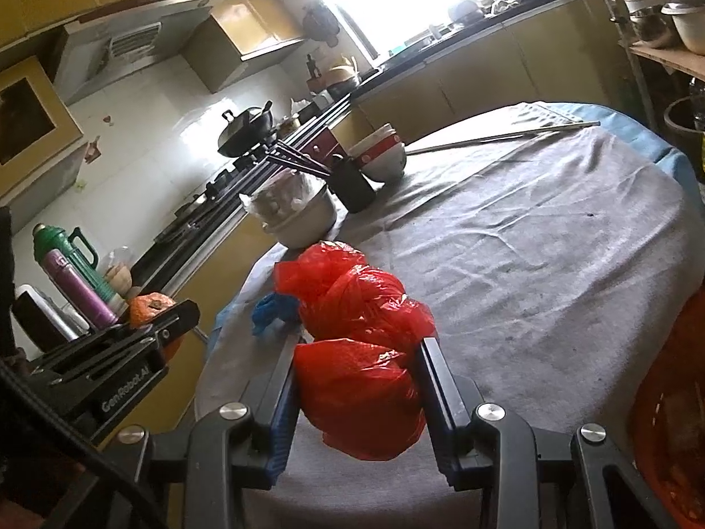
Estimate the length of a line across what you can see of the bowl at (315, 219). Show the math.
Physical size ≈ 14.4 cm
Edge pixels: (280, 242), (333, 204)
Apparent size = √((333 - 280)² + (242 - 204)²) = 65 px
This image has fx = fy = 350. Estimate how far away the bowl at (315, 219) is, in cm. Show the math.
Distance from the camera = focal length × physical size / apparent size = 350 × 14.4 / 65 = 77.5 cm
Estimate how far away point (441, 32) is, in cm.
156.9
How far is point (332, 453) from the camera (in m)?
0.292
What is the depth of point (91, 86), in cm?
107.9
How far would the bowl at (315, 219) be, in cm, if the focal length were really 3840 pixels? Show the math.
Distance from the camera = focal length × physical size / apparent size = 3840 × 14.4 / 65 = 850.7 cm
